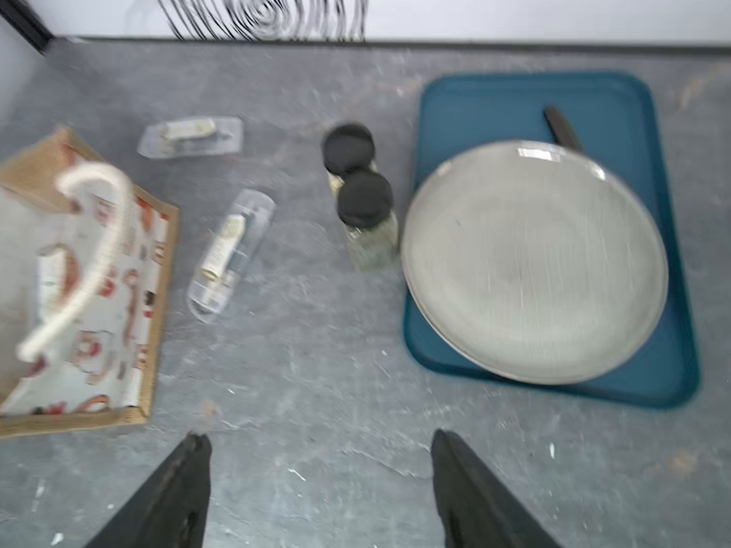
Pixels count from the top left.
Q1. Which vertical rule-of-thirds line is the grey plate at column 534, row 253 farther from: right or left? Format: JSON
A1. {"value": "left"}

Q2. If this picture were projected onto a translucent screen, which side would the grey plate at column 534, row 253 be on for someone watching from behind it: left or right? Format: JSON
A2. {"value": "left"}

